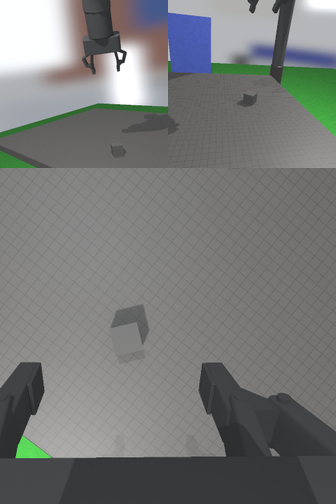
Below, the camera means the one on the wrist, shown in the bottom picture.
depth at the block: 0.385 m
